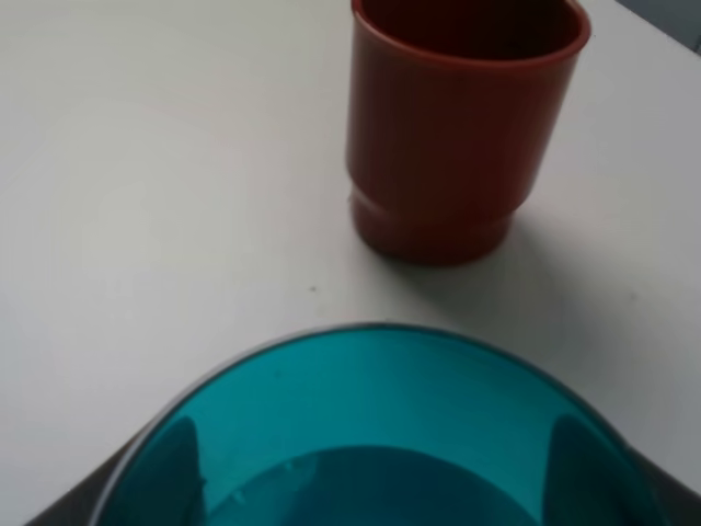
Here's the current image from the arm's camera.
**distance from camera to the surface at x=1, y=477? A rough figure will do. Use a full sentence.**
The distance between the lens and the surface at x=1, y=477 is 0.21 m.

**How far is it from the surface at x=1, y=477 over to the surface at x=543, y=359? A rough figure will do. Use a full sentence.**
The 3D distance between the surface at x=1, y=477 and the surface at x=543, y=359 comes to 0.19 m.

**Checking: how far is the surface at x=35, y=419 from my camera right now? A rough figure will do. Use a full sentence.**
The surface at x=35, y=419 sits 0.22 m from the camera.

